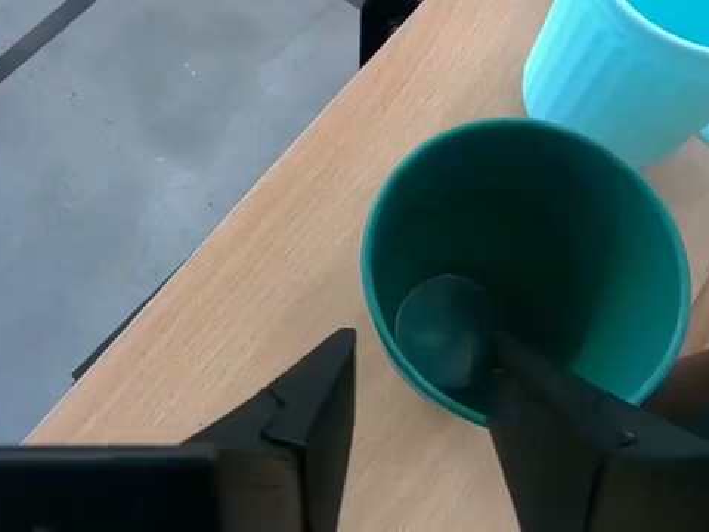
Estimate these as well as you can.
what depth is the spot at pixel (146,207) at 45.9 inches
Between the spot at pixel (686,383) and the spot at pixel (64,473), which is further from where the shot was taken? The spot at pixel (686,383)
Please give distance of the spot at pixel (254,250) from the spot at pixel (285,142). 40.9 inches
